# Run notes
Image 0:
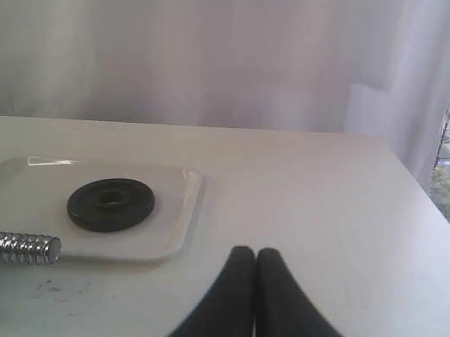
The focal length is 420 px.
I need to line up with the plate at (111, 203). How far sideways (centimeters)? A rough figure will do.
Left: 16 cm

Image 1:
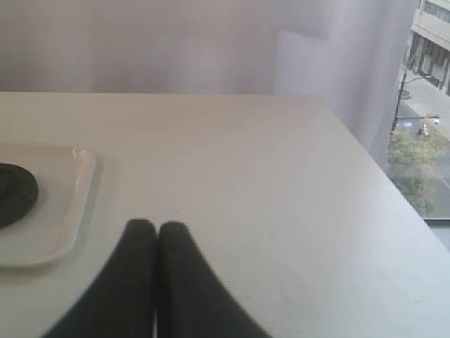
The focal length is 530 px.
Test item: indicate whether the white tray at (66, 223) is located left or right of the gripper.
Left

